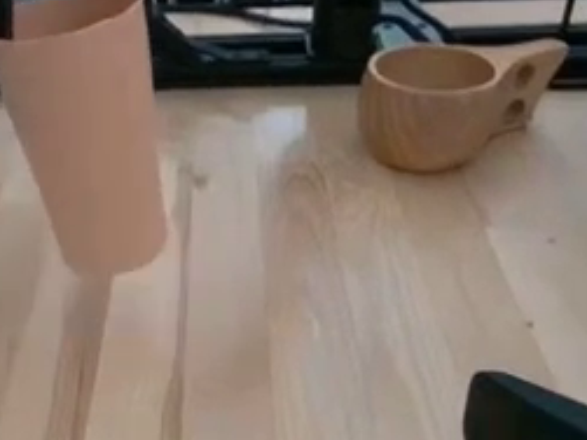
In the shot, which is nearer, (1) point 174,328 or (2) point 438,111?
(1) point 174,328

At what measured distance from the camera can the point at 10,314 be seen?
42.3cm

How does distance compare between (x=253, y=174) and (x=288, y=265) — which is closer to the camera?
(x=288, y=265)

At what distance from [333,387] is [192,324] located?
0.087 m

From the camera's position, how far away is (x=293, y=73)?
680 mm

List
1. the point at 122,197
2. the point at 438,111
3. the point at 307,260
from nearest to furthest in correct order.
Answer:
the point at 122,197, the point at 307,260, the point at 438,111

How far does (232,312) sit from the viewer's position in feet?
1.444

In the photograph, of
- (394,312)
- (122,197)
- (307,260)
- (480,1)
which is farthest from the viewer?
(480,1)

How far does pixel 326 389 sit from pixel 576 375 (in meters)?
0.127

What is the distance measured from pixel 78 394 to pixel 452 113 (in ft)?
1.028

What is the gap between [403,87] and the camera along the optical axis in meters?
0.540

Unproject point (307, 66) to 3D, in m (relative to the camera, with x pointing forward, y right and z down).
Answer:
(0.680, 0.008, -0.130)

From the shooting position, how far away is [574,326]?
45.2 centimetres

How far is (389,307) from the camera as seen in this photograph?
0.454 meters

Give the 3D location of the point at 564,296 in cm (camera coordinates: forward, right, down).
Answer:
(47.3, 14.9, 4.5)

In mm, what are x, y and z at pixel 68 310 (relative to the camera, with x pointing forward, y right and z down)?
(431, -132, 53)

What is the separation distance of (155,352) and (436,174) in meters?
0.260

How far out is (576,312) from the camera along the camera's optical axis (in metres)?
0.462

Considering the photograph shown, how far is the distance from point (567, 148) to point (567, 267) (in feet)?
0.477

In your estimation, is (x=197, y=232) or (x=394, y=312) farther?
(x=197, y=232)

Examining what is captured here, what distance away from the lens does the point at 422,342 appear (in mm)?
432

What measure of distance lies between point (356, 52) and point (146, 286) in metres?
0.320

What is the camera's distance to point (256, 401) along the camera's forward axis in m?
0.386
